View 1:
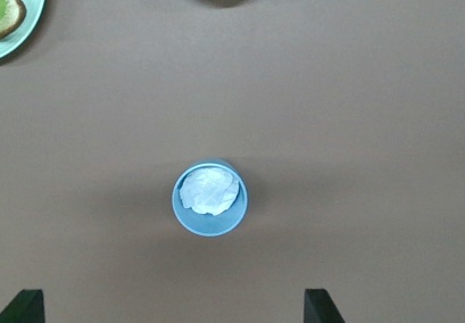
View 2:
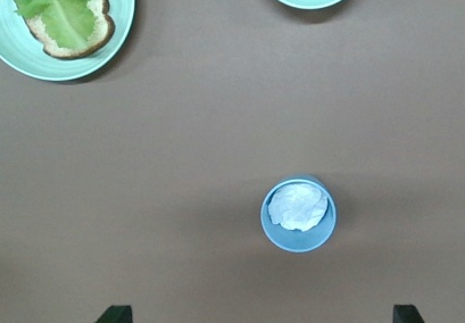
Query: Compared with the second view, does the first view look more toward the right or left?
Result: right
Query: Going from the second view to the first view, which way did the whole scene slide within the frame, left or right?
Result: left
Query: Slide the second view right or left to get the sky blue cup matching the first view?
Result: left
